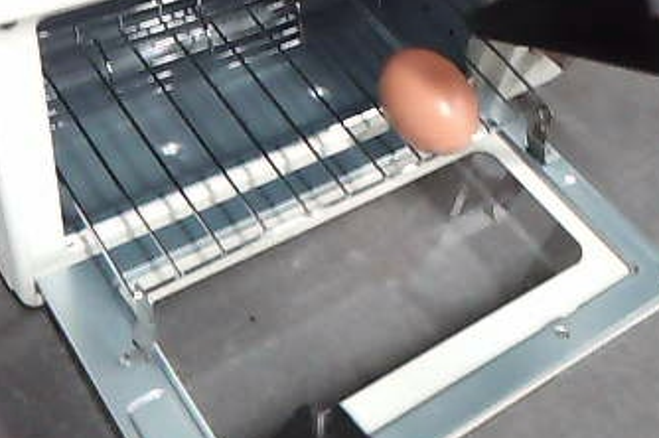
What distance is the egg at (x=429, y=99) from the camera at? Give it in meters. 0.456 meters.
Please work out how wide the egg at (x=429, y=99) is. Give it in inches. 2.3 inches.
